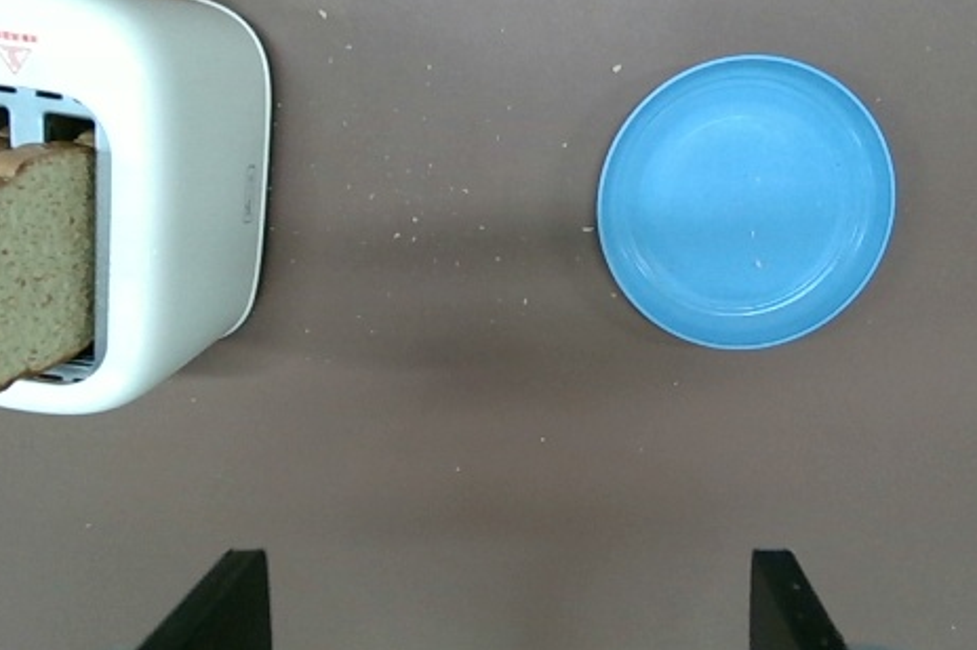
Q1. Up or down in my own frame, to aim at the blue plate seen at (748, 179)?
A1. Up

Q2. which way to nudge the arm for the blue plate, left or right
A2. Right

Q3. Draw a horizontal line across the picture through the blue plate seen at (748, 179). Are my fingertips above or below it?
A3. Below

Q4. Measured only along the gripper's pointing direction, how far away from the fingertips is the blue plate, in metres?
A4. 0.401 m

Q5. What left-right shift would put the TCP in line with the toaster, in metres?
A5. 0.194 m to the left

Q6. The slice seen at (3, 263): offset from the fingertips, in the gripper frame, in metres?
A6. 0.242 m to the left, 0.042 m up, 0.202 m forward

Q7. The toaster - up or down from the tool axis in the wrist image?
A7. Up

